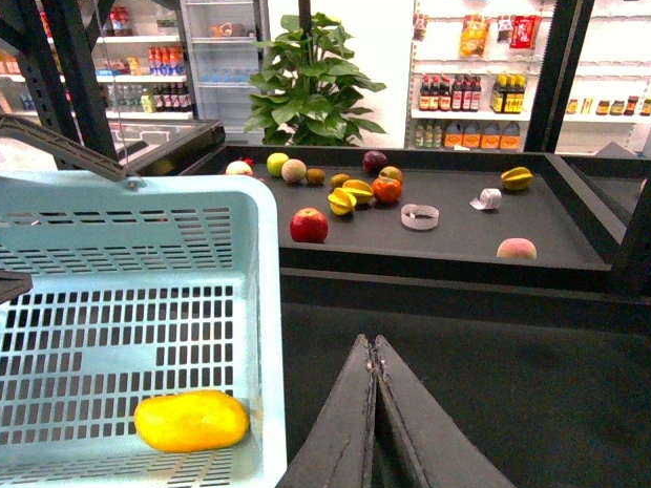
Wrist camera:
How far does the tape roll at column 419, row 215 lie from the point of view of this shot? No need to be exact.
It's about 113 centimetres away.
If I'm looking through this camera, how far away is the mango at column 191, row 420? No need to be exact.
The mango at column 191, row 420 sits about 44 centimetres away.
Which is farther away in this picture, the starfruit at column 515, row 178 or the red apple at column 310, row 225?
The starfruit is farther.
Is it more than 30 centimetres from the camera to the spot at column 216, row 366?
yes
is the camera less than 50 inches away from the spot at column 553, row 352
yes
